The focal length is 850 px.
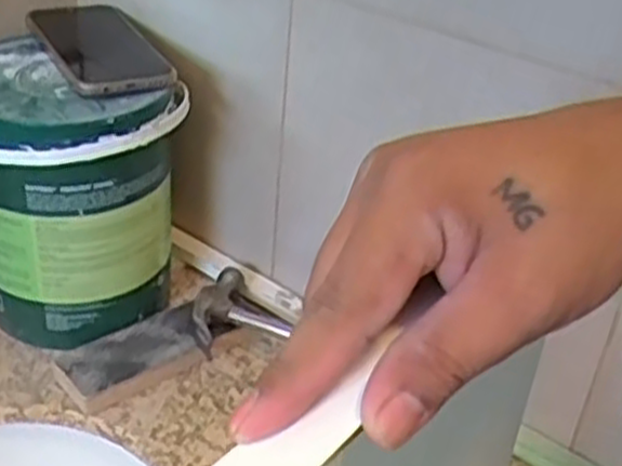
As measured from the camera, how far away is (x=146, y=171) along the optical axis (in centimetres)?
69.4

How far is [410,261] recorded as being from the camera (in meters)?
0.238

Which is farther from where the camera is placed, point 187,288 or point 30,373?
point 187,288

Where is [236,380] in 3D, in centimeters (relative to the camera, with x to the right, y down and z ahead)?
(-6.3, 12.4, 71.6)

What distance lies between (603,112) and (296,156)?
463 millimetres

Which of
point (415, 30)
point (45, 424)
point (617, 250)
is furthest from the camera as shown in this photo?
point (45, 424)

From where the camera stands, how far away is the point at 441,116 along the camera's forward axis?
0.628 m

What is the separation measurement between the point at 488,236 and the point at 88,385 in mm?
502

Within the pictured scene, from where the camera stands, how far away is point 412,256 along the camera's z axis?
23.9 centimetres

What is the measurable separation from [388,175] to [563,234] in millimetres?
51

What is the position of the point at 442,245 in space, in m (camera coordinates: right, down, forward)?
(0.038, 0.004, 0.242)

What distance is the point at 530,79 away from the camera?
1.807 ft

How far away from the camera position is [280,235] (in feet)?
2.550

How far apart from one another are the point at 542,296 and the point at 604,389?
16.02 inches

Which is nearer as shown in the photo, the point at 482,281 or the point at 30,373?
the point at 482,281

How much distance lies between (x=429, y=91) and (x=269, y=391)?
0.415 metres

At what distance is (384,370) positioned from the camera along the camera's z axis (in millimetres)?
247

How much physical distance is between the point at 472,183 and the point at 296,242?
0.538 meters

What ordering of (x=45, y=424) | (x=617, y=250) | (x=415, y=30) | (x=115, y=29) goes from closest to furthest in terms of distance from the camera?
(x=617, y=250) < (x=415, y=30) < (x=45, y=424) < (x=115, y=29)

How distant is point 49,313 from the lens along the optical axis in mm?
704

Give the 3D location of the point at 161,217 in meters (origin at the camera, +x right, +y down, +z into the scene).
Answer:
(-0.127, -0.013, 0.720)

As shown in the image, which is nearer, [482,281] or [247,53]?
[482,281]

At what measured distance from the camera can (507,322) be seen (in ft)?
0.777
